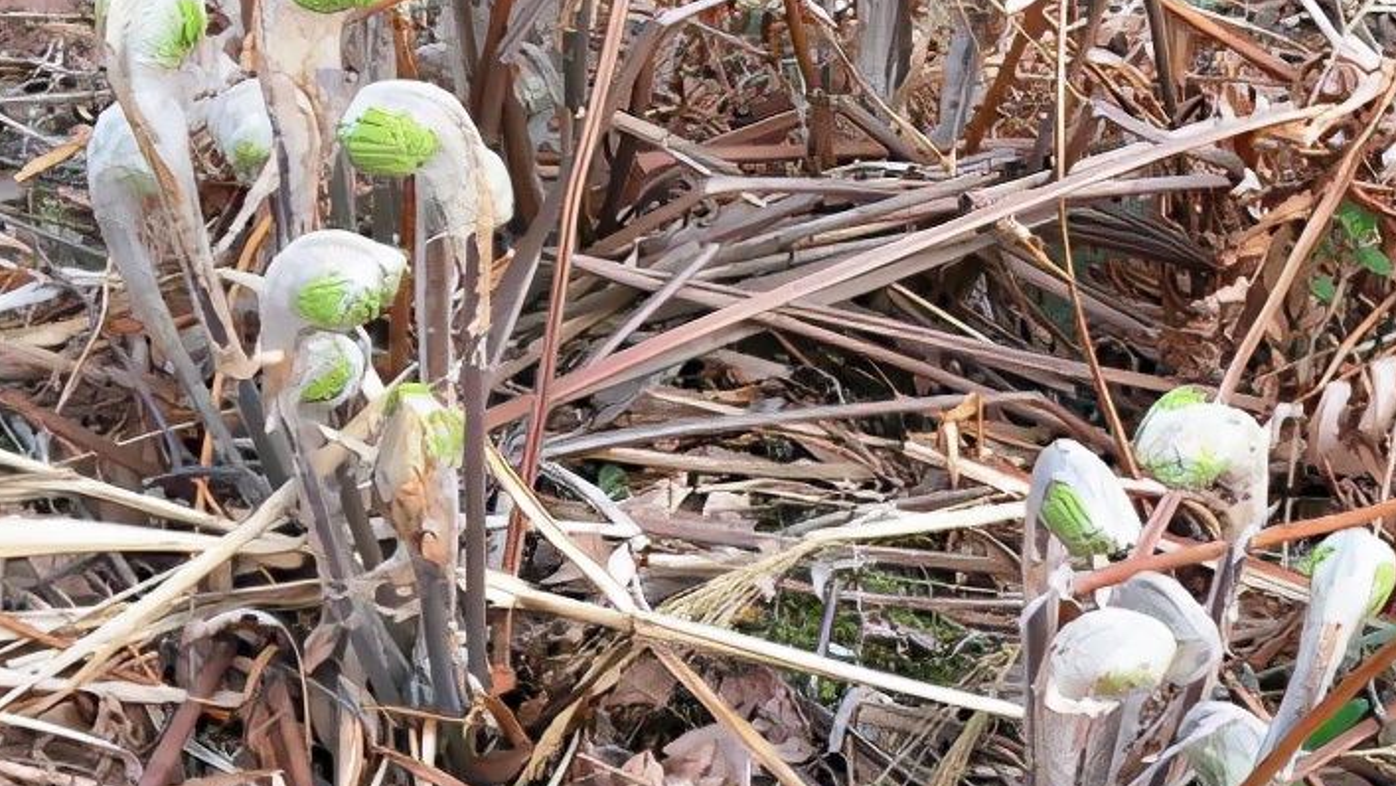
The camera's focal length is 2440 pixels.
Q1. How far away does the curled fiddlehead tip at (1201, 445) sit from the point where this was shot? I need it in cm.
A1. 76 cm

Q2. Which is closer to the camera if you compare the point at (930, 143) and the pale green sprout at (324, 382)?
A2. The pale green sprout at (324, 382)

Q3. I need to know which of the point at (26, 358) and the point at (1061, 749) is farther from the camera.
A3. The point at (26, 358)

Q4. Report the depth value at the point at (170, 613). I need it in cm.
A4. 94 cm

